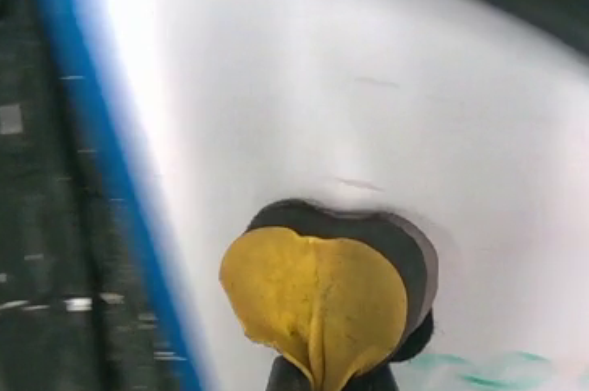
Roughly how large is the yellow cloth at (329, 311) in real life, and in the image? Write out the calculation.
Actual size ≈ 3.1 cm
Opposite edges: (253, 231), (379, 363)
Apparent size = √((379 − 253)² + (363 − 231)²) = 182 px
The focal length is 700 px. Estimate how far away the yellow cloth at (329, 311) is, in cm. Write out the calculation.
Distance from the camera = focal length × actual size ÷ apparent size = 700 × 3.1 ÷ 182 = 11.9 cm
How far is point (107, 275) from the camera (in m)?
0.28
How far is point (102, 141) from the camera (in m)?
0.27
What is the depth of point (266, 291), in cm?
11.9
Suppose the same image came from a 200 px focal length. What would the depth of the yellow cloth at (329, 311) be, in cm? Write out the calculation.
Distance from the camera = focal length × actual size ÷ apparent size = 200 × 3.1 ÷ 182 = 3.4 cm
